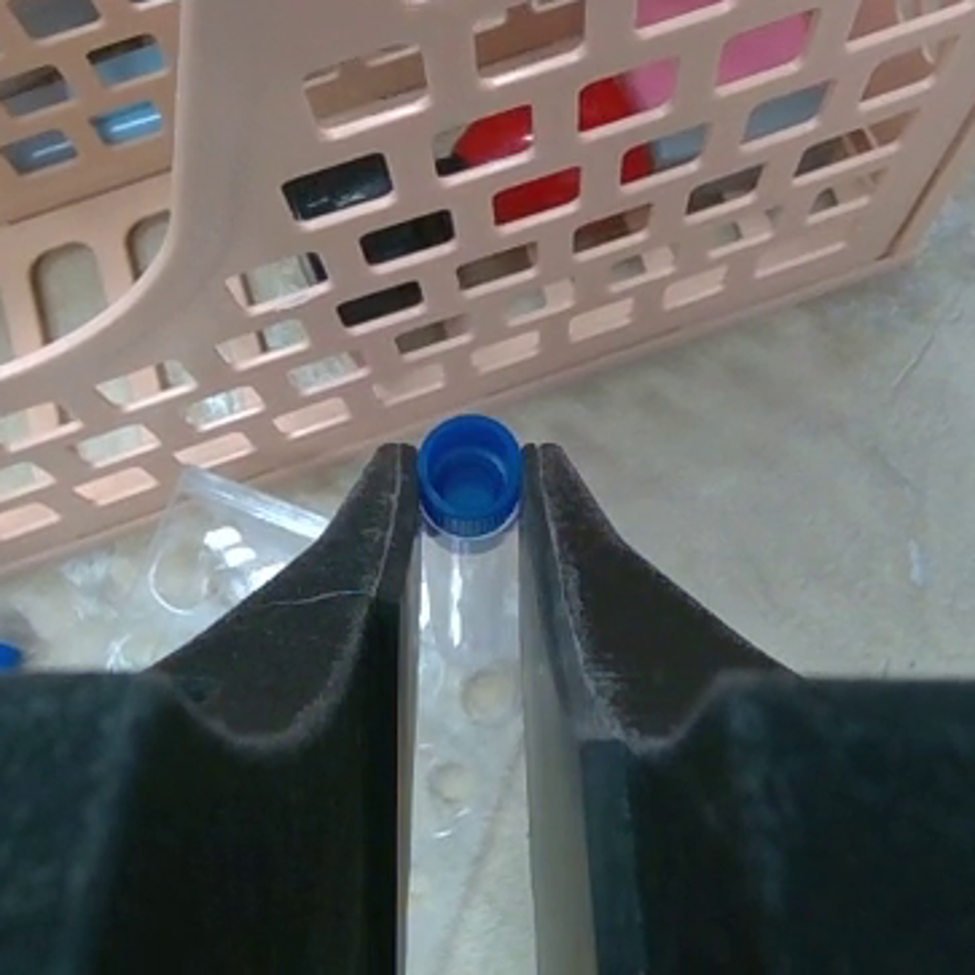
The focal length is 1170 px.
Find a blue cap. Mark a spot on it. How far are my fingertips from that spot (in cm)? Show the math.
Where the fingertips would meet: at (471, 468), depth ≈ 15.0 cm
Blue cap: at (474, 463), depth ≈ 13.8 cm
Forward = object depth − fingertip depth = 13.8 − 15.0 = -1.2 cm
Right of the fingertips ≈ 0.0 cm
Down from the fingertips ≈ -0.2 cm
Straight-line distance = √(forward² + right² + down²) = √((-1.2)² + 0.0² + (-0.2)²) = 1.2 cm
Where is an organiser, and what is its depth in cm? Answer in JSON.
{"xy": [474, 47], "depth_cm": 13.8}
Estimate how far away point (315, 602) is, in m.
0.093
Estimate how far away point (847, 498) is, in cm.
24.8
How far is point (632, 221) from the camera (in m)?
0.219
